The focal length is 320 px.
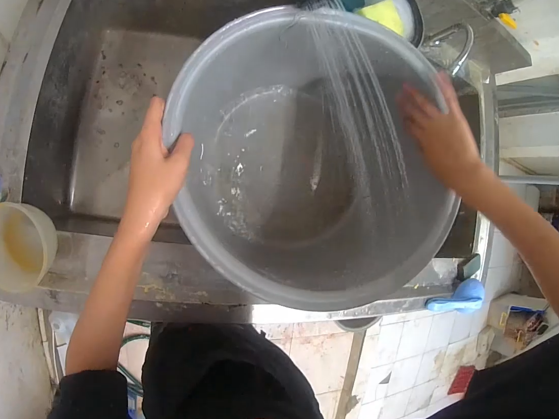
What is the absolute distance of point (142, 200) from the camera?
0.825ft

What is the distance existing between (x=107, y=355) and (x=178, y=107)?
27.3cm

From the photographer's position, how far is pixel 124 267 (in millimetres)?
253

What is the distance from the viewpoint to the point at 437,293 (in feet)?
2.23

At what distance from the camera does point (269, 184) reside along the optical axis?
0.53 metres

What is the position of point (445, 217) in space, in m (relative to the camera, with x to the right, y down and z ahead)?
(0.209, 0.011, 0.357)

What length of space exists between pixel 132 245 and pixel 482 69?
1.00 meters

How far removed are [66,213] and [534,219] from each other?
867mm

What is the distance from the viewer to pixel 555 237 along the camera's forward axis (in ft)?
0.75

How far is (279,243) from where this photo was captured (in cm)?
50.3

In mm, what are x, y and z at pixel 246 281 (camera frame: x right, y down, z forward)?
(-32, 70, 299)

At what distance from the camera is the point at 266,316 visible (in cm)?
148.4

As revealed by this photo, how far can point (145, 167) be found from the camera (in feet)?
0.84

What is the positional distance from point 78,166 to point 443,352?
2.48 m

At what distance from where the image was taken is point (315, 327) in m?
1.52

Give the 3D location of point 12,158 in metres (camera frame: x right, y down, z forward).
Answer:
(-0.410, -0.079, 0.349)
